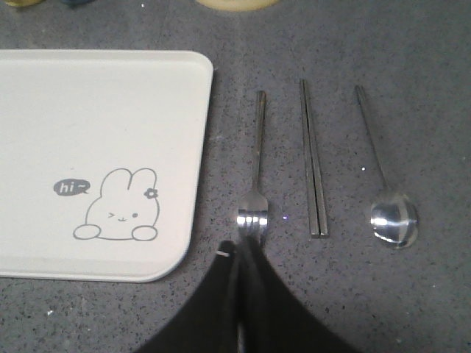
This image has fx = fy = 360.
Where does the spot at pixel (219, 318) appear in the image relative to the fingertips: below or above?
below
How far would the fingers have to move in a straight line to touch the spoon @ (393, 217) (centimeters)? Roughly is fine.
21
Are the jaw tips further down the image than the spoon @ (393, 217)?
yes
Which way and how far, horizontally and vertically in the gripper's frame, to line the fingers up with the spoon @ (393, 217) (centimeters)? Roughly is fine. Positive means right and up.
(12, -7)
